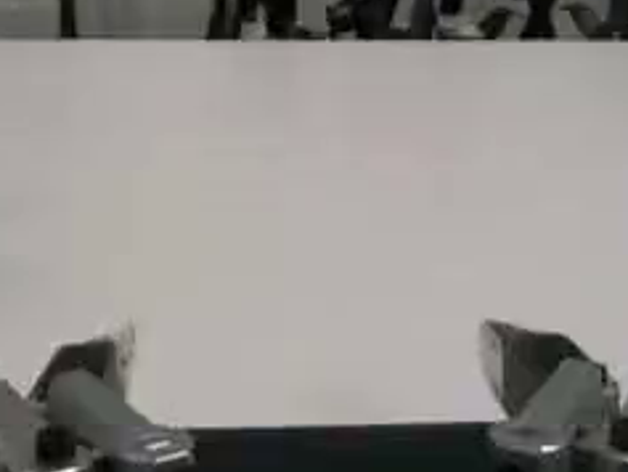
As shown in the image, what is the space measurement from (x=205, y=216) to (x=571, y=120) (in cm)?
24.8

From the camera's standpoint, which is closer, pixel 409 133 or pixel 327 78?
pixel 409 133

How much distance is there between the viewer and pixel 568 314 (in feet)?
1.11

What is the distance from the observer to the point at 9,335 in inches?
12.48

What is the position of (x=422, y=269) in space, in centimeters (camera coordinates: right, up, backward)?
(4.5, -1.3, -36.7)

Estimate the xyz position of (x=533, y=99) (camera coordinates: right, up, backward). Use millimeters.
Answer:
(142, 88, -564)

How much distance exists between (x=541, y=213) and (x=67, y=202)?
0.22m

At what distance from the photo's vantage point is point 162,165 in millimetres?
454

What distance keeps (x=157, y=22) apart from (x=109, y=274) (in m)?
1.24

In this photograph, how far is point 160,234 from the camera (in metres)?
0.39

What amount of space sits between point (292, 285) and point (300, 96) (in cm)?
23.3

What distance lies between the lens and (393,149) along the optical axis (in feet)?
1.59

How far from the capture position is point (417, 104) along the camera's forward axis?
21.59 inches

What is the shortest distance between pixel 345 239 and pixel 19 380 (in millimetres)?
154

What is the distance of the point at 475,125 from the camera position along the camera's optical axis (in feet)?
1.70

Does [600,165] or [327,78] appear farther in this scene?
[327,78]

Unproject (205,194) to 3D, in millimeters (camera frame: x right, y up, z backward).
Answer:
(-53, 20, -425)

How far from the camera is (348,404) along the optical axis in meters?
0.29

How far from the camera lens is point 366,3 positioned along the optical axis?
1.17 meters

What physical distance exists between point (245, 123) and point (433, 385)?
0.26 metres
